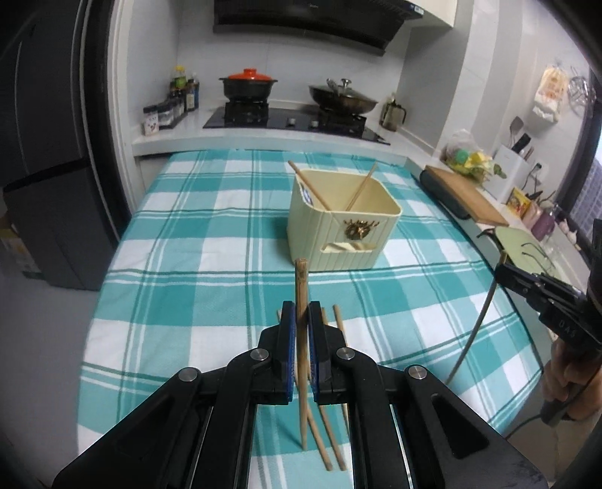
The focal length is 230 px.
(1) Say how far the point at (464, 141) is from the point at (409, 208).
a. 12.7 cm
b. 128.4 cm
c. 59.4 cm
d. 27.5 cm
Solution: c.
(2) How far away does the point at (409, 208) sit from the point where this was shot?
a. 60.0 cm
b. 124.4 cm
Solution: a.
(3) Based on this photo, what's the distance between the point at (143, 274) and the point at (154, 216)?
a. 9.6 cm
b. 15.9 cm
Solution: b.
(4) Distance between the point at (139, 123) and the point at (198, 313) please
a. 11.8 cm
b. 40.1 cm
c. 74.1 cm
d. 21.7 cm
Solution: c.
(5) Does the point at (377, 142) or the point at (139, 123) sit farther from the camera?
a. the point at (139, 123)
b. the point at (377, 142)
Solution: b.
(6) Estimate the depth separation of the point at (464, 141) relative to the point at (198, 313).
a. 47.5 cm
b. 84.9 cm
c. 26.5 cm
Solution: a.
